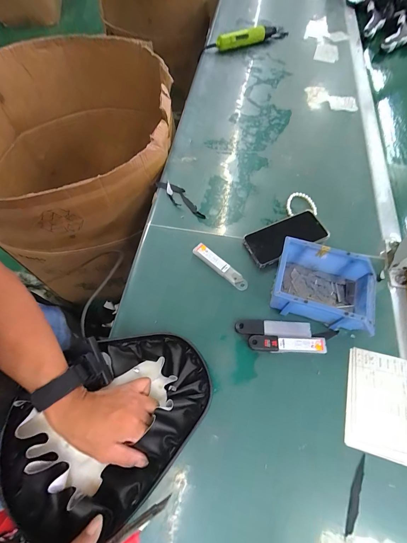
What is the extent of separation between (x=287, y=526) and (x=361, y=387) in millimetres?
221

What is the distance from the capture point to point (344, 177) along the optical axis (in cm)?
61.5

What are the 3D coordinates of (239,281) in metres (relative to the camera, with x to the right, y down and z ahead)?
(0.067, 0.020, 0.507)

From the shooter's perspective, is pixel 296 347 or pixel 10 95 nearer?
pixel 296 347

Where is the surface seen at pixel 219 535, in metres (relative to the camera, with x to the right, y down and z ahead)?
(0.021, 0.343, 0.348)

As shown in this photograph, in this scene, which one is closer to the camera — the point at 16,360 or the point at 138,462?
the point at 16,360

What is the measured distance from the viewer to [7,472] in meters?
0.34

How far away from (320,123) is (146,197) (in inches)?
19.77

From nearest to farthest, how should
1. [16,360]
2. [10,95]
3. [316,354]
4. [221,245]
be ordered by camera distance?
[16,360]
[316,354]
[221,245]
[10,95]

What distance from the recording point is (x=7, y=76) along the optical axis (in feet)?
2.77

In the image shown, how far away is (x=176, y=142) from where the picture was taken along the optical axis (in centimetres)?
69.2

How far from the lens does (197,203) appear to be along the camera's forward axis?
59.4cm

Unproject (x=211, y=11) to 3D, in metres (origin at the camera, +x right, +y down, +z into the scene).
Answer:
(0.032, -1.081, 1.115)

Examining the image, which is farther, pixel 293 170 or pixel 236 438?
pixel 293 170

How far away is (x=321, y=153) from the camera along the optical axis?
658 mm

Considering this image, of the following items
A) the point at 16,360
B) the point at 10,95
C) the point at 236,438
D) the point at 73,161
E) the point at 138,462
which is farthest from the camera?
the point at 73,161

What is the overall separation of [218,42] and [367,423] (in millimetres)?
1099

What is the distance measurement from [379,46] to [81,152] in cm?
109.7

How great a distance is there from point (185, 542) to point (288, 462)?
168 mm

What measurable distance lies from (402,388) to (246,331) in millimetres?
262

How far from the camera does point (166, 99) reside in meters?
0.70

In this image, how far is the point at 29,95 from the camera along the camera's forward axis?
899 mm

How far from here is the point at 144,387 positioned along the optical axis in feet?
1.20
